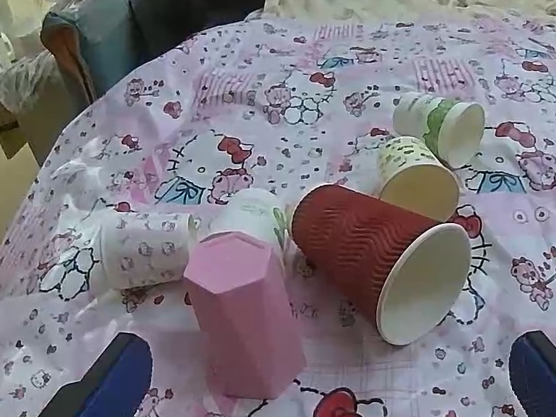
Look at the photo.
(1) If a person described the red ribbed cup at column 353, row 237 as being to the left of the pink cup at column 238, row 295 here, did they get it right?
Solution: no
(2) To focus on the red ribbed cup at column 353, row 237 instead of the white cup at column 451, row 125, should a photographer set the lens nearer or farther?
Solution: nearer
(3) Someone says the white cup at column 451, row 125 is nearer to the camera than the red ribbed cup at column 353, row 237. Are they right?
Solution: no
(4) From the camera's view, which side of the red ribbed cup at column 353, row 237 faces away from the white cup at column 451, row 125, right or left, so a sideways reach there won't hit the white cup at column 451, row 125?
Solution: left
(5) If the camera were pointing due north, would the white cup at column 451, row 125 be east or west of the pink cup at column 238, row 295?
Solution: east
